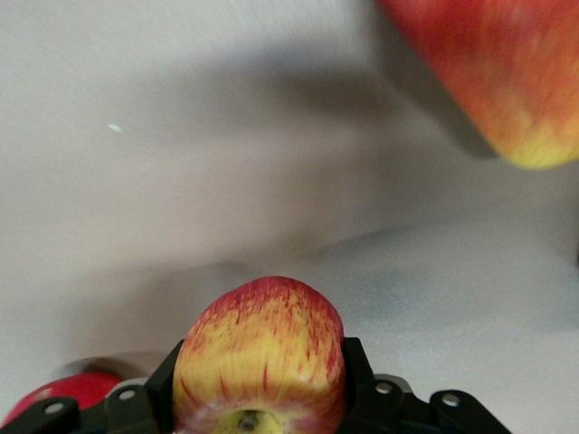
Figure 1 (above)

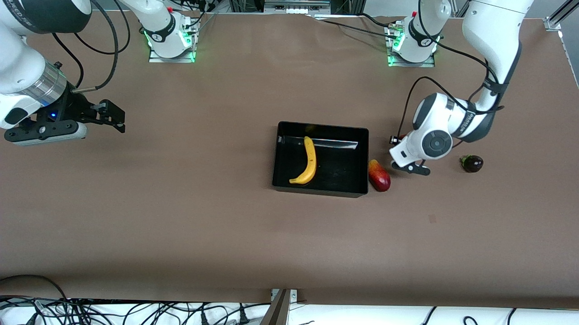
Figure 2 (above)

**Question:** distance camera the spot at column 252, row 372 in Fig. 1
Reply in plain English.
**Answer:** Around 11.4 cm.

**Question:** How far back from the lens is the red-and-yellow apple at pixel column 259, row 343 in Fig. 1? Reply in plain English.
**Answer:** Somewhere near 11.9 cm.

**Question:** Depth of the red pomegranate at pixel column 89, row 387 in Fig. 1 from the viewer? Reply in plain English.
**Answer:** Estimated at 20.4 cm.

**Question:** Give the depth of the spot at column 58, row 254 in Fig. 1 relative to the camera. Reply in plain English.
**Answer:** I'd estimate 18.6 cm.

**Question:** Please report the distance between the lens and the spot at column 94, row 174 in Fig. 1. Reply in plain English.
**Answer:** That's 16.1 cm.

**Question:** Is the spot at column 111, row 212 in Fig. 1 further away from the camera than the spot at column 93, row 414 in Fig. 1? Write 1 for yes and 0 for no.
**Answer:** 1

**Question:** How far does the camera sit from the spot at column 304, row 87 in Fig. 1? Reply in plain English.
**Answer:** Its depth is about 13.8 cm.

